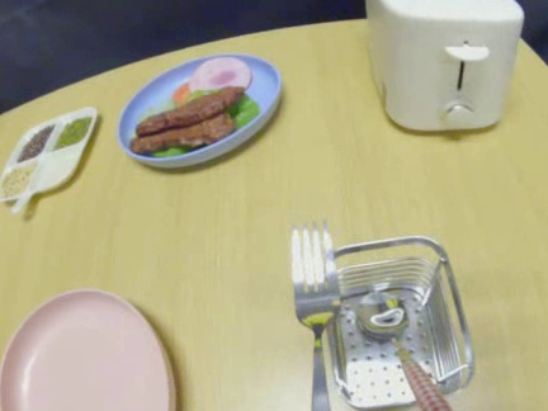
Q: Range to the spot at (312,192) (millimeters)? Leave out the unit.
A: 399
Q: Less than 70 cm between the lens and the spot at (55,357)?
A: yes
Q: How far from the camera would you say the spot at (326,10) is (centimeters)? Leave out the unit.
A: 68.7
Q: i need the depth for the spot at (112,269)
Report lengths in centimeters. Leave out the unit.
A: 39.7
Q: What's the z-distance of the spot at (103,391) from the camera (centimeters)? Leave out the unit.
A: 31.0
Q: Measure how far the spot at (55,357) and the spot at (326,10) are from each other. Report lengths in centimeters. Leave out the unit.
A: 74.7
